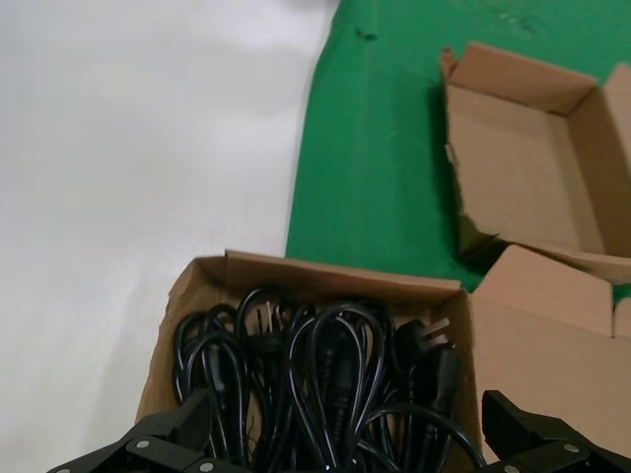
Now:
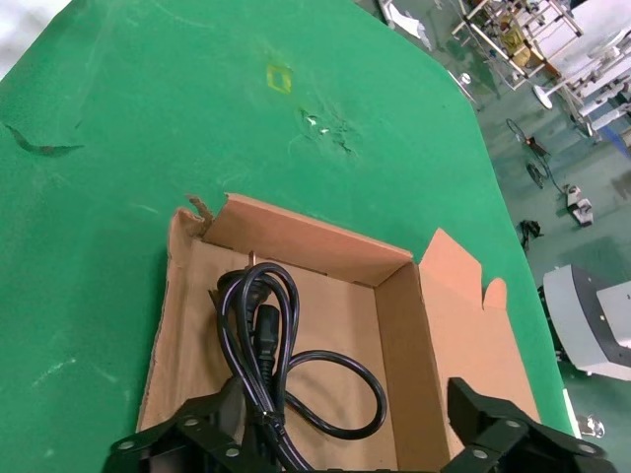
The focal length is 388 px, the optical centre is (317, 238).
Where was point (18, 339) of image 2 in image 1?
[376, 120]
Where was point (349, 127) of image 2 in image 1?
[533, 15]
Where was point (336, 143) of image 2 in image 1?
[522, 28]
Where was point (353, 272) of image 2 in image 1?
[549, 101]
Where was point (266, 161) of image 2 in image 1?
[475, 42]
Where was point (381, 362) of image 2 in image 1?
[576, 160]
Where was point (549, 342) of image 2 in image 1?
out of view
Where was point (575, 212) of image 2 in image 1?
out of view
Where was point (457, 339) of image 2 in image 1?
out of view
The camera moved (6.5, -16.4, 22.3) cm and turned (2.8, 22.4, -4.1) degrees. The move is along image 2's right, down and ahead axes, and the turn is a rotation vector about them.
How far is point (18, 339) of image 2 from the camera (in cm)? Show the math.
Match in image 1: (376, 120)
Lens distortion: small
Corrected for the turn = (376, 120) rotated by (-2.8, -22.4, 4.1) degrees = (230, 138)
Shift in x = 230 - 18 = 212 px
Pixels from centre = 230 - 317 = -87 px
Depth = (focal length * move right - pixels from centre * move ahead) / shift = (388 * 6.5 - (-87) * 22.3) / 212 = (2522 - (-1940.1)) / 212 = 4462.1 / 212 = 21.0 cm
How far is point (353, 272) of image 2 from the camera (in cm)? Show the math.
Match in image 1: (549, 101)
Lens distortion: small
Corrected for the turn = (549, 101) rotated by (-2.8, -22.4, 4.1) degrees = (380, 148)
Shift in y = 148 - 272 = -124 px
Pixels from centre = 148 - 238 = -90 px
Depth = (focal length * move down - pixels from centre * move ahead) / shift = (388 * (-16.4) - (-90) * 22.3) / (-124) = (-6363.2 - (-2007)) / (-124) = -4356.2 / (-124) = 35.1 cm
